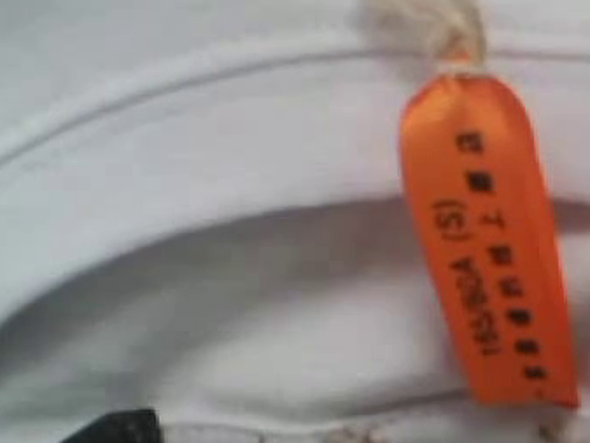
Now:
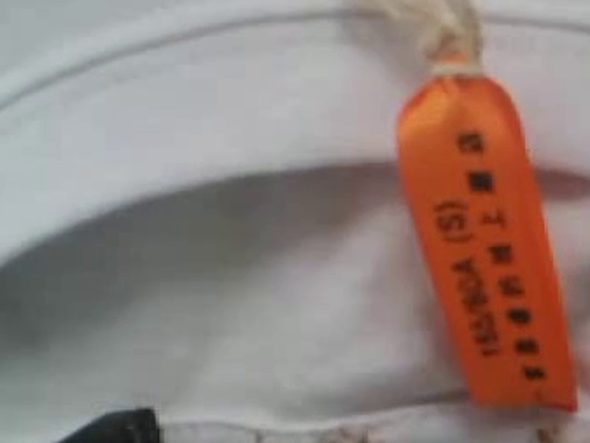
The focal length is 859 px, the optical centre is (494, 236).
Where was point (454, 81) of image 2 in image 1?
[457, 80]
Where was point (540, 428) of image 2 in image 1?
[541, 424]
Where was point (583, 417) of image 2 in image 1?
[585, 415]
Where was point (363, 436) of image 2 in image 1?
[366, 435]
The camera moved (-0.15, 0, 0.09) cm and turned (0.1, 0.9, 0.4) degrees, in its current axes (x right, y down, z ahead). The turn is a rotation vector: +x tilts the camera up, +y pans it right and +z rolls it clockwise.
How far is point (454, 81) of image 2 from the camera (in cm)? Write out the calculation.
Match in image 1: (457, 80)
Lens distortion: small
With the camera's turn undone = (457, 80) rotated by (-0.1, -0.9, -0.4) degrees = (442, 82)
Parallax in x = 442 − 454 = -12 px
Pixels from centre = 442 − 494 = -52 px
Depth = (focal length × move right − pixels from centre × move ahead) ÷ parallax = (859 × (-0.15) − (-52) × 0.09) ÷ (-12) = (-128.85 − (-4.68)) ÷ (-12) = -124.17 ÷ (-12) = 10.3 cm
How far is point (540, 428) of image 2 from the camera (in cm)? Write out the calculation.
Match in image 1: (541, 424)
Lens distortion: small
With the camera's turn undone = (541, 424) rotated by (-0.1, -0.9, -0.4) degrees = (529, 425)
Parallax in x = 529 − 540 = -11 px
Pixels from centre = 529 − 494 = 35 px
Depth = (focal length × move right − pixels from centre × move ahead) ÷ parallax = (859 × (-0.15) − 35 × 0.09) ÷ (-11) = (-128.85 − 3.15) ÷ (-11) = -132 ÷ (-11) = 12.0 cm
